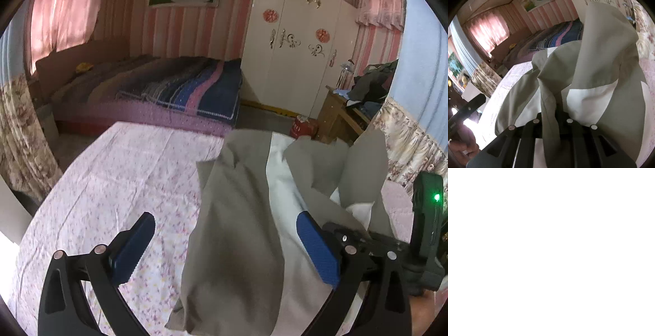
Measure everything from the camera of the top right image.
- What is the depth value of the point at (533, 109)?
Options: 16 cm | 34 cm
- 16 cm
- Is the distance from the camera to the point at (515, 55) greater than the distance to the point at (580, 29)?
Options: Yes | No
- Yes
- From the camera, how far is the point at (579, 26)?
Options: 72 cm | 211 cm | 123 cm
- 123 cm
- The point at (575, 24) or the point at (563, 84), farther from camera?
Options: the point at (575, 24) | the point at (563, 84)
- the point at (575, 24)
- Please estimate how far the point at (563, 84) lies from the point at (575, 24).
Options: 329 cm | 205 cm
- 205 cm
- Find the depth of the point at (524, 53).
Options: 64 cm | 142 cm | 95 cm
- 142 cm
